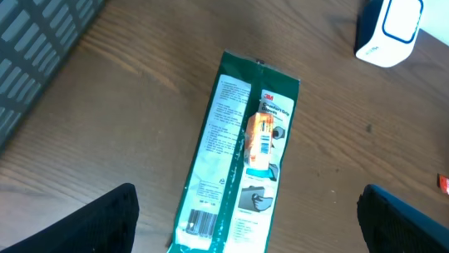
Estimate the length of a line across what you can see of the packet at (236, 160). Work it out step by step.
Real size: about 12.8 cm
Edges: (196, 151), (279, 170)
Apparent size = sqrt((279 - 196)^2 + (170 - 151)^2) = 85 px
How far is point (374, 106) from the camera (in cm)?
50.9
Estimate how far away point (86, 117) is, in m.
0.350
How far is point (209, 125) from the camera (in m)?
0.395
